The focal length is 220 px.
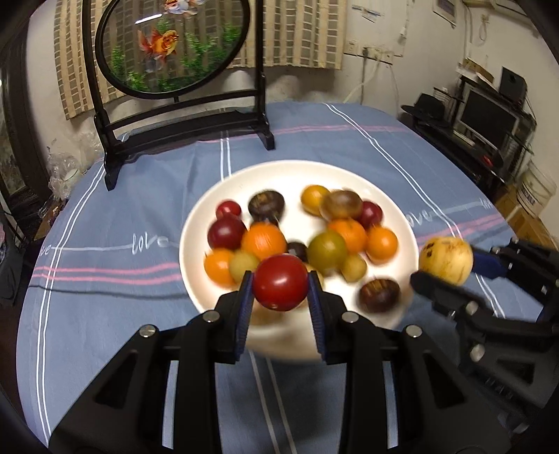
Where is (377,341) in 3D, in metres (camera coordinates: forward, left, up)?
(0.062, -0.035, -0.042)

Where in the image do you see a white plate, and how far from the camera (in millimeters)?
[297, 175], 301 millimeters

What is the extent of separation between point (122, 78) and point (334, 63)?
881 millimetres

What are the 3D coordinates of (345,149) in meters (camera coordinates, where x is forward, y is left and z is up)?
(0.390, -0.129, 0.141)

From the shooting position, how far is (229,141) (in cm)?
42.8

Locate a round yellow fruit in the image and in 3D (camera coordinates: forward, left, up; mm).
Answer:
(446, 259), at (95, -96, -22)

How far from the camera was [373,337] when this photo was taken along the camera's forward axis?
6.4 cm

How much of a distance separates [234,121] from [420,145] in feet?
1.46

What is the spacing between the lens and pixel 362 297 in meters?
0.17

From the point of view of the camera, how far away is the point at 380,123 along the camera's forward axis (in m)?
0.49

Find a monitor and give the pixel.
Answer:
(486,119)

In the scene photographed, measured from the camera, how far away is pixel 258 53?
32.0cm

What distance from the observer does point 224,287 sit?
0.631 ft

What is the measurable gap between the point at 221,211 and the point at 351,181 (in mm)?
178

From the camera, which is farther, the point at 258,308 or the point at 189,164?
the point at 189,164

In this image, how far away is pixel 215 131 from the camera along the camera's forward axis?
408mm

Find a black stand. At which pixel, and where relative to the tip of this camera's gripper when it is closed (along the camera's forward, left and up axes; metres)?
[186, 129], offset (0.254, 0.191, 0.225)

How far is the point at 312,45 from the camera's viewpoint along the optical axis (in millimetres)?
683

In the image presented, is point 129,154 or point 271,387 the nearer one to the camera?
point 271,387

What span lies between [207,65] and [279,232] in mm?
352

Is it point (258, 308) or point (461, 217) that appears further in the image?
point (461, 217)

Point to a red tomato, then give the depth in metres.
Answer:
(280, 282), 0.103 metres
